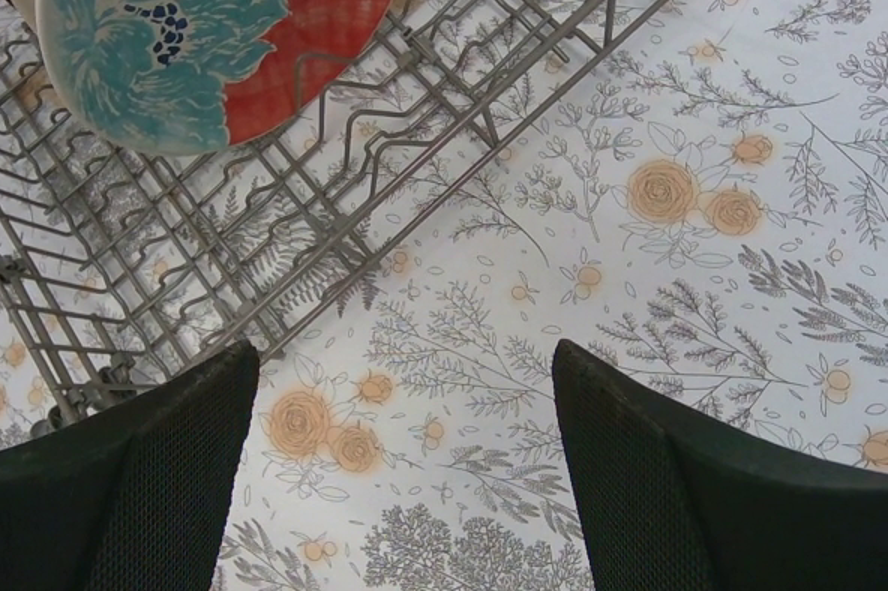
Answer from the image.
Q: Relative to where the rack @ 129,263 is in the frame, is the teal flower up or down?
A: up
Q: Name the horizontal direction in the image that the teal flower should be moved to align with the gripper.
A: right
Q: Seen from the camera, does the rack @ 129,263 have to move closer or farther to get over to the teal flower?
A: closer
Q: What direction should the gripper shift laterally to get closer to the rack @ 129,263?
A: left
